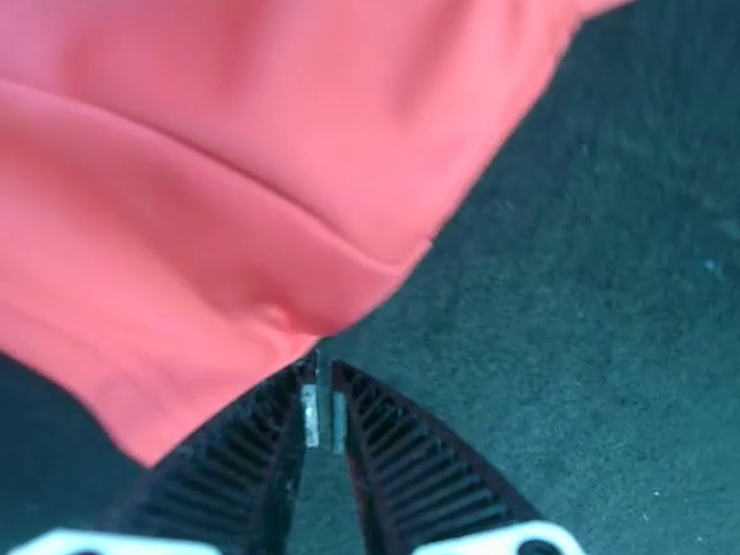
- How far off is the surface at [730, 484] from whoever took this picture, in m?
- 0.174 meters
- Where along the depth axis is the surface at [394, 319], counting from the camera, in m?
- 0.155 meters
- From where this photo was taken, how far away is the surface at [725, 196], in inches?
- 5.8 inches
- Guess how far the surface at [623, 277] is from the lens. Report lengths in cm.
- 15.3 centimeters
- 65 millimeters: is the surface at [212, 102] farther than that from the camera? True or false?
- true
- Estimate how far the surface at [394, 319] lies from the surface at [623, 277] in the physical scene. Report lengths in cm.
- 6.1 centimeters
